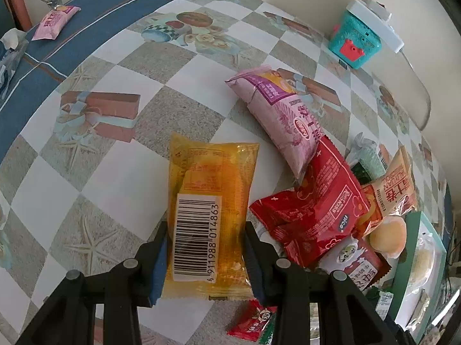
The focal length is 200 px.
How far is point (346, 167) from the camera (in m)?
0.126
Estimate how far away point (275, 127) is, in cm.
14.2
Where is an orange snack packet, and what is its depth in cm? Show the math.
Position in the image: (211, 176)
Opposite edges: (167, 215), (245, 219)
Size in the image = √((245 - 167)² + (219 - 215)²) = 78 px
True size ≈ 4.3 cm
Distance from the camera = focal length · true size / size in the image = 200 · 4.3 / 78 = 11.0 cm
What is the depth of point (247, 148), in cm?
12.1
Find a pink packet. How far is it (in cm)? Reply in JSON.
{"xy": [273, 101], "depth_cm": 13.8}
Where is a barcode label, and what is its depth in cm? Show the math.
Position in the image: (199, 213)
Opposite edges: (173, 236), (218, 239)
Size in the image = √((218 - 173)² + (239 - 236)²) = 45 px
True size ≈ 2.4 cm
Distance from the camera = focal length · true size / size in the image = 200 · 2.4 / 45 = 10.7 cm
